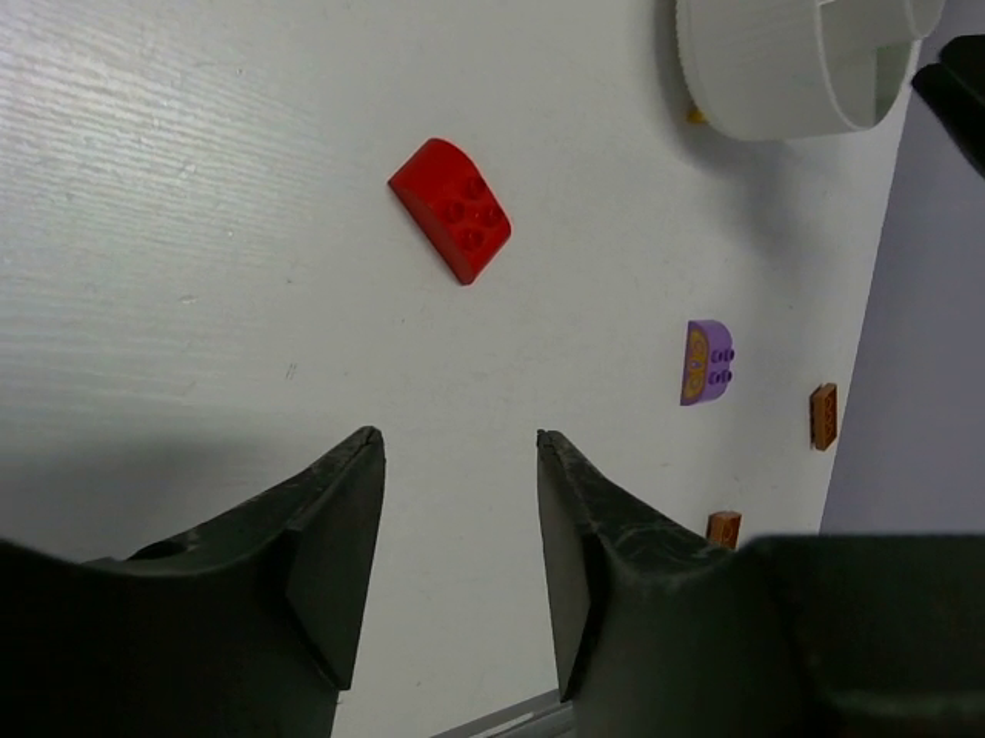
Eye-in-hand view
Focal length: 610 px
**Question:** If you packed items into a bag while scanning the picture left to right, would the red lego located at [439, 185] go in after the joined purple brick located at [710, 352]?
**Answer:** no

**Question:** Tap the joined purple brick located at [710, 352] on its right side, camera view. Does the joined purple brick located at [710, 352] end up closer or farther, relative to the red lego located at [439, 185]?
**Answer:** closer

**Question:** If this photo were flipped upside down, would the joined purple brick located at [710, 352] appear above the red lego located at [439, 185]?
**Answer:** yes

